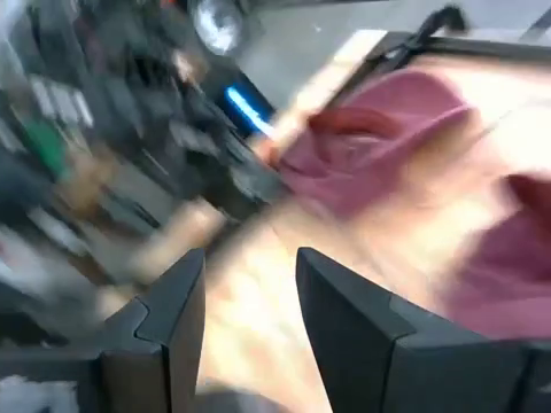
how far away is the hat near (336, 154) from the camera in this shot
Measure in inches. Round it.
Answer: 20 inches.
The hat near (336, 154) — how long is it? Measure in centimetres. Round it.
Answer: 23 centimetres.
